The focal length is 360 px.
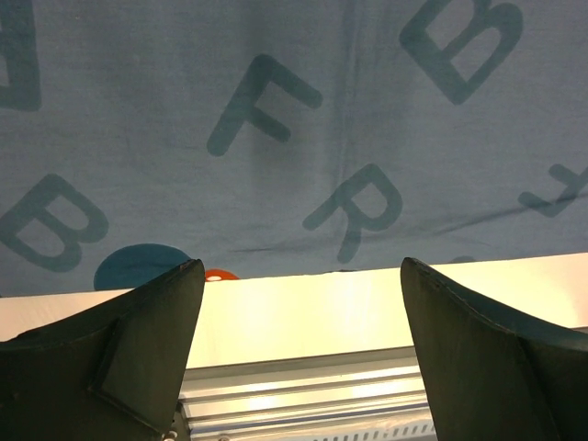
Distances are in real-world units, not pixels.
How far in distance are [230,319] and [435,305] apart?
0.599 ft

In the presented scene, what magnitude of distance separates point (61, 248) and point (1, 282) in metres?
0.046

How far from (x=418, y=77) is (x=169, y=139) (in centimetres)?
13.0

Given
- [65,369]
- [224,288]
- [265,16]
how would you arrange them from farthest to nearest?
[224,288] → [265,16] → [65,369]

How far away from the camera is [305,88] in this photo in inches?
6.90

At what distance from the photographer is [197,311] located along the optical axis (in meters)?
0.140

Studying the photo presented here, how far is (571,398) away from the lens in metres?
0.056

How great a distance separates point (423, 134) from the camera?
0.652ft

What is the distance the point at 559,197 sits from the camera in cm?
23.8

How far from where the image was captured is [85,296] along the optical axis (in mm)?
230

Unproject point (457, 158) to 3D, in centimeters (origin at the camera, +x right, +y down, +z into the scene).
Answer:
(9.3, -3.7, 21.0)

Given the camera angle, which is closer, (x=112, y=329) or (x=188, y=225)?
(x=112, y=329)

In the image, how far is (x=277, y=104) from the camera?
0.178 m

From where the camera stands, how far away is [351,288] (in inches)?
10.23

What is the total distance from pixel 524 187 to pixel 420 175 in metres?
0.074

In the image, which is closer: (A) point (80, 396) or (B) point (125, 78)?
(A) point (80, 396)

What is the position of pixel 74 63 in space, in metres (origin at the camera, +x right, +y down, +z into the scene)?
(-0.099, -0.070, 0.157)

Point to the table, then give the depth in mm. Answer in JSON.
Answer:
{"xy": [303, 312], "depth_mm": 267}
